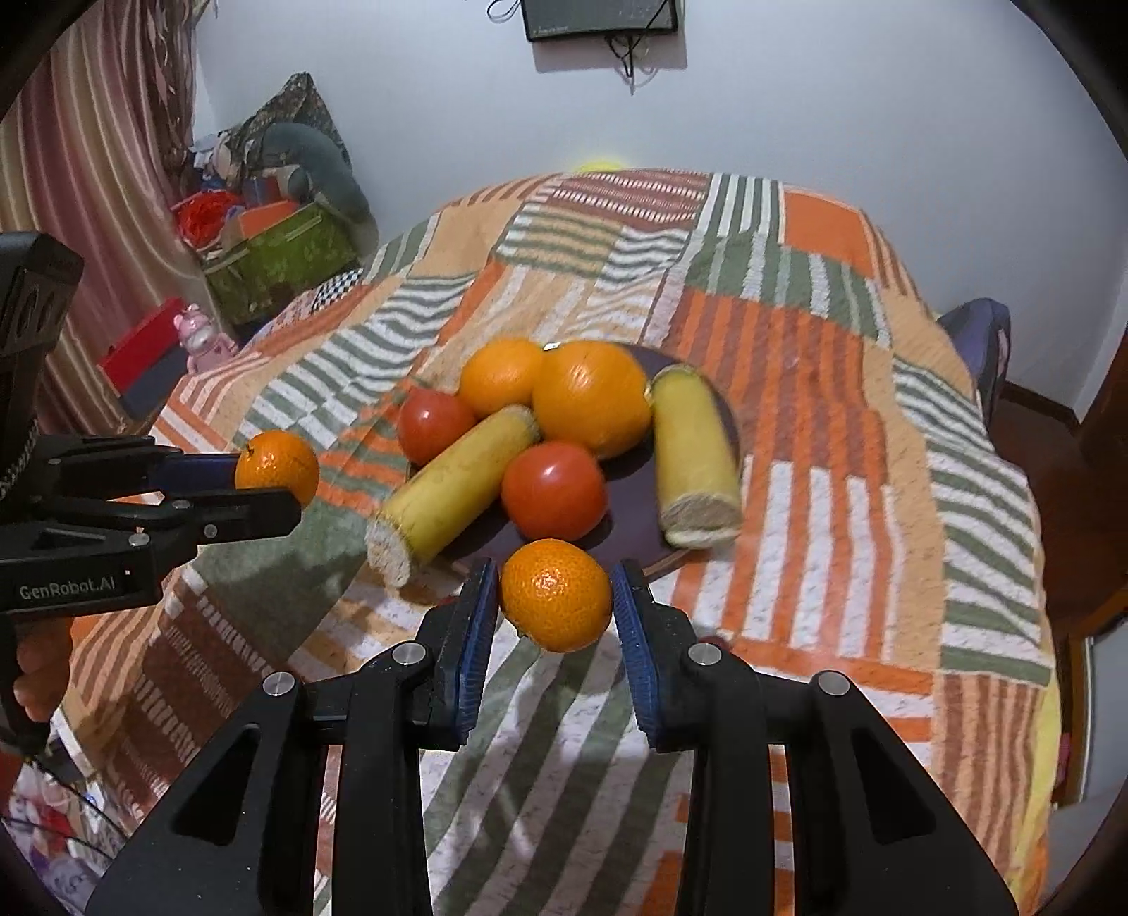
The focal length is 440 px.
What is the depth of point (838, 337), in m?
0.30
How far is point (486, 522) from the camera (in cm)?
22.9
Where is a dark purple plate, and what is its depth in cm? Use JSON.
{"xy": [628, 533], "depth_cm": 21.3}
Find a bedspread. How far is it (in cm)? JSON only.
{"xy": [883, 558], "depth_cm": 16.6}
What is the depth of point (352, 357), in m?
0.39
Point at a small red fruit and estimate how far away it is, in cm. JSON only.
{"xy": [554, 487], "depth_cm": 19.0}
